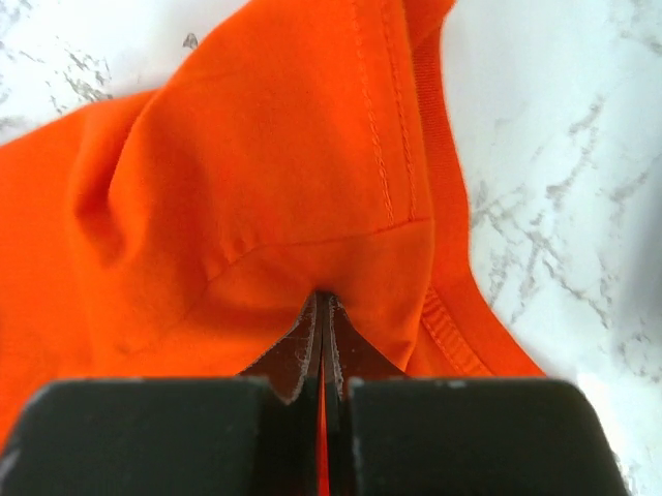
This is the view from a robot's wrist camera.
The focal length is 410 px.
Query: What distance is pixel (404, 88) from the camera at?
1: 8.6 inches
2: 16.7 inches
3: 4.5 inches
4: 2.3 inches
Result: 3: 4.5 inches
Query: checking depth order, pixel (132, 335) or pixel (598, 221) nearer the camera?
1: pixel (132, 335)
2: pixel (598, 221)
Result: 1: pixel (132, 335)
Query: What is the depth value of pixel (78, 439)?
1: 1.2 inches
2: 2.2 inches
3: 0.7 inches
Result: 1: 1.2 inches
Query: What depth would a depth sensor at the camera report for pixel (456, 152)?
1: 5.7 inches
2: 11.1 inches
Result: 1: 5.7 inches
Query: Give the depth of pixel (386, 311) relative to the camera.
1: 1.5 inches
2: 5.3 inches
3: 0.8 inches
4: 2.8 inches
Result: 2: 5.3 inches
